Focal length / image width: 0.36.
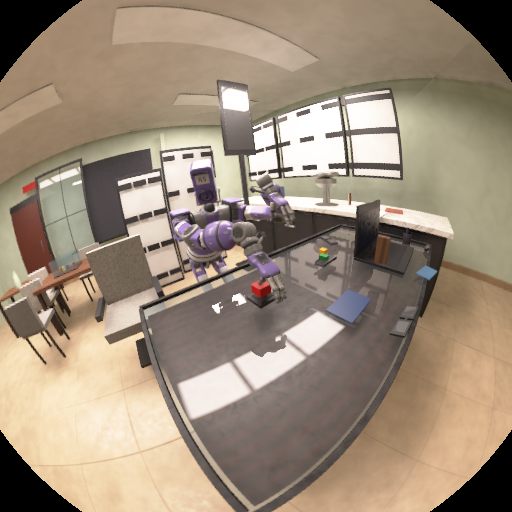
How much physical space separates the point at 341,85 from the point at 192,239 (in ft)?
13.022

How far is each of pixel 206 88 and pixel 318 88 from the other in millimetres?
2144

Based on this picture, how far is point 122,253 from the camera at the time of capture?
1227mm

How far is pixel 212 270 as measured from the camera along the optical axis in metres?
2.957

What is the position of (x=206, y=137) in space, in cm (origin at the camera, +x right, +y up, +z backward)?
(-140.8, 337.1, -443.7)

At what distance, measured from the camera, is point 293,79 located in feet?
7.200

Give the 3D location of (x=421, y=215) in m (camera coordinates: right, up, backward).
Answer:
(1.857, 0.454, -1.474)

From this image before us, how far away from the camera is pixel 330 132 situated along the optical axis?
2.164 metres

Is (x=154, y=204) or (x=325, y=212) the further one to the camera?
(x=154, y=204)

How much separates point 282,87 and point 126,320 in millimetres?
4226

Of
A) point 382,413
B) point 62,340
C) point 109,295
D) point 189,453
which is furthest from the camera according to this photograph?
point 62,340

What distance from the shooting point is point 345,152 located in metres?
2.122

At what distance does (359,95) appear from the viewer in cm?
154.9

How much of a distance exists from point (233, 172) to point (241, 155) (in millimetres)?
3170

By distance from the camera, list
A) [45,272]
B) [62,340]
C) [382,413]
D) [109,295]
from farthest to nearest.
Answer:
[45,272] → [62,340] → [109,295] → [382,413]

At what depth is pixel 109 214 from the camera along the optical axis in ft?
10.938

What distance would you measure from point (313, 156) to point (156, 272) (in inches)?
117.31

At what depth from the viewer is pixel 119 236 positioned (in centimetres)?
361.3

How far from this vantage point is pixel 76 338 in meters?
1.431

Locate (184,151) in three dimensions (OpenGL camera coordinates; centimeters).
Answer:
(-108.7, 158.9, -238.5)

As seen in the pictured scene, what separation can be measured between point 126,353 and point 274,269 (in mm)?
1818

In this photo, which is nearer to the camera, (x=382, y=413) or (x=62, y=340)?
(x=382, y=413)

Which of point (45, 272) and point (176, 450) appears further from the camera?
point (45, 272)
